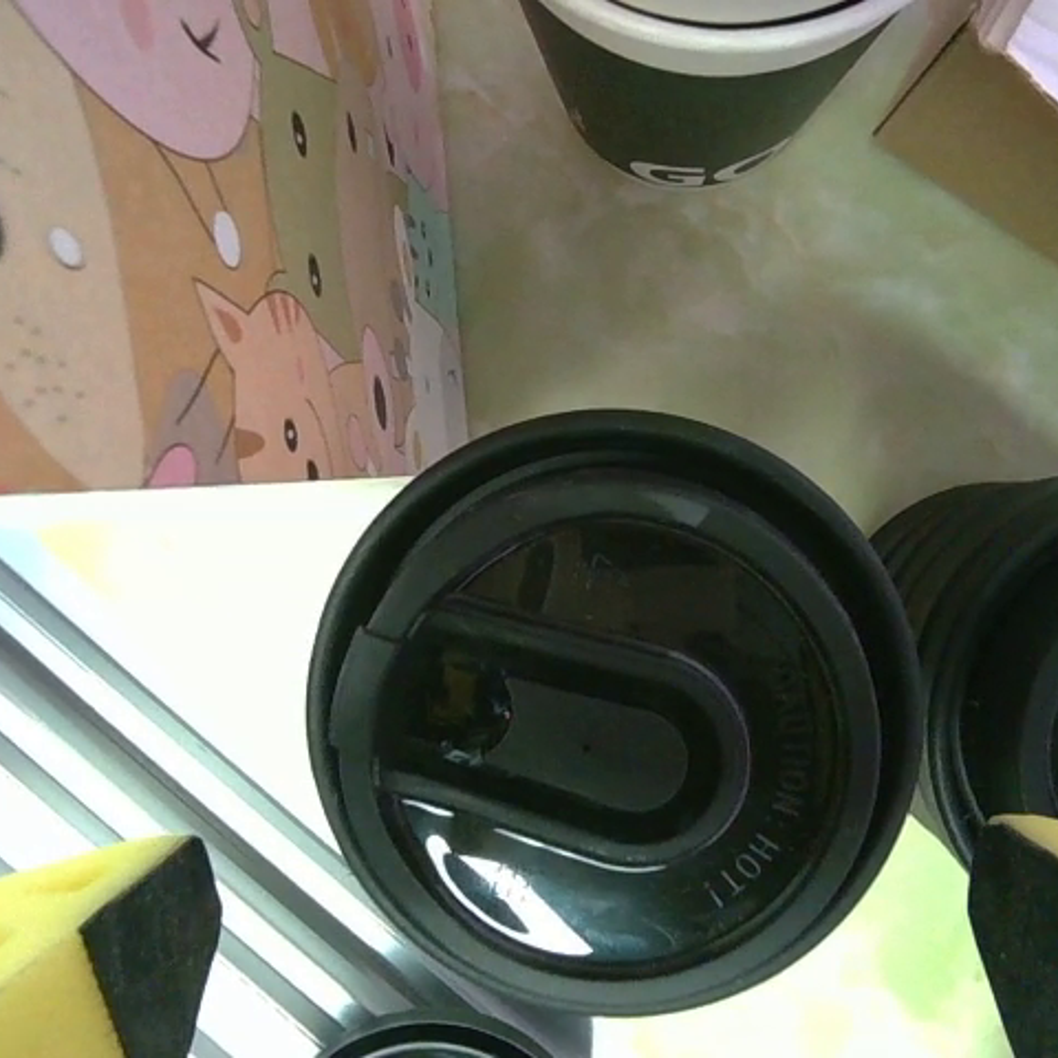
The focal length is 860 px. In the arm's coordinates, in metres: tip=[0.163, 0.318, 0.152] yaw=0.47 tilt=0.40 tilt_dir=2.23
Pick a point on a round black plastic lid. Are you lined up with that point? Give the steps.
Round black plastic lid: at (611, 717)
Spot straight below the gripper: (603, 805)
Gap right in the image ≈ 0.001 m
Gap up in the image ≈ 0.012 m
Image right, in the arm's axes = (cos(yaw), sin(yaw)) = (cos(0.47), sin(0.47)) = (0.892, 0.453)
Image up, in the arm's axes = (-sin(yaw), cos(yaw)) = (-0.453, 0.892)
Move = gap right × image right + gap up × image up = 0.001 × (0.892, 0.453) + 0.012 × (-0.453, 0.892) = (-0.005, 0.011) m
Target = tip + move = (0.163, 0.318) + (-0.005, 0.011) = (0.158, 0.329) m
Distance to move = √((-0.005)² + 0.011²) = 0.012 m
Lined up (within 0.02 m)? 0.012 < 0.02, so yes
